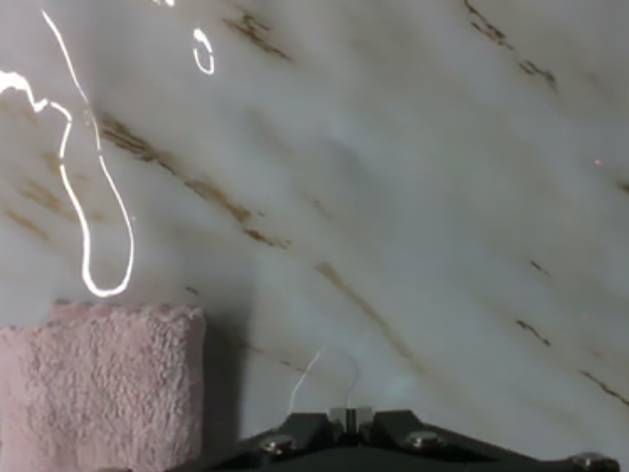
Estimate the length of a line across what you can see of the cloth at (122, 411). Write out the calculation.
Real span ≈ 9.7 cm
Endpoints: (0, 411), (202, 411)
Span in pixels = 202 − 0 = 202 px
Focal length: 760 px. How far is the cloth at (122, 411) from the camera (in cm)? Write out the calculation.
Distance from the camera = focal length × real span / span in pixels = 760 × 9.7 / 202 = 36.5 cm
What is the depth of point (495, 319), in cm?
41.8
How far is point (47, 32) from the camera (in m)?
0.433
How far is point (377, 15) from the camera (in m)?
0.432
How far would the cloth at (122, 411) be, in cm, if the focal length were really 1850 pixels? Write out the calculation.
Distance from the camera = focal length × real span / span in pixels = 1850 × 9.7 / 202 = 88.8 cm
